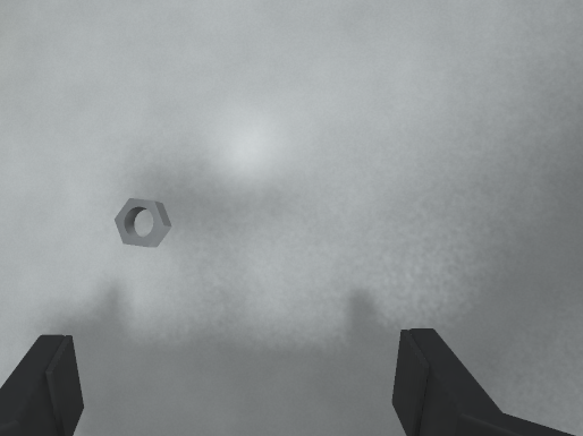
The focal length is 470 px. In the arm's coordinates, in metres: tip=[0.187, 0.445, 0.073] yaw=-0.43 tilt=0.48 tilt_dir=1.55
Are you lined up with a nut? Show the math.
Nut: pixel (129, 221)
Going straight down, the gripper lands at: (269, 330)
Offset right in the image ≈ -0.058 m
Offset up in the image ≈ 0.046 m
Image right, in the arm's axes = (cos(yaw), sin(yaw)) = (cos(-0.43), sin(-0.43)) = (0.909, -0.417)
Image up, in the arm's axes = (-sin(yaw), cos(yaw)) = (0.417, 0.909)
Move = offset right × image right + offset up × image up = -0.058 × (0.909, -0.417) + 0.046 × (0.417, 0.909) = (-0.034, 0.066) m
New position = tip + move = (0.187, 0.445) + (-0.034, 0.066) = (0.153, 0.511) m
Length of the move = √((-0.034)² + 0.066²) = 0.074 m
Lined up (within 0.02 m)? 0.074 ≥ 0.02, so no
